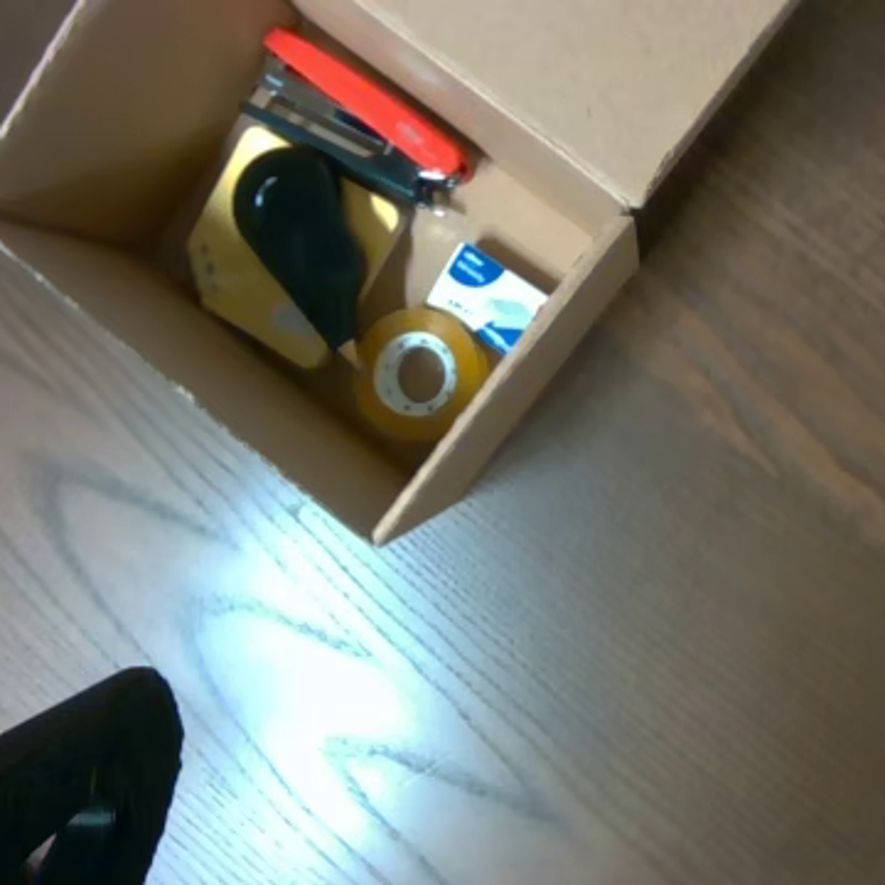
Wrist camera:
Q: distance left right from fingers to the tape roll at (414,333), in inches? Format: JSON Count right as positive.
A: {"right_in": -2.2}
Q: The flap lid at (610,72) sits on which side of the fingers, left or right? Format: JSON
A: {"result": "right"}
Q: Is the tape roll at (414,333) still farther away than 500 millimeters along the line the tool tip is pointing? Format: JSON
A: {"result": false}
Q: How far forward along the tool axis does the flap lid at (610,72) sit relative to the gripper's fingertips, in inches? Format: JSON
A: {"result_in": 7.4}
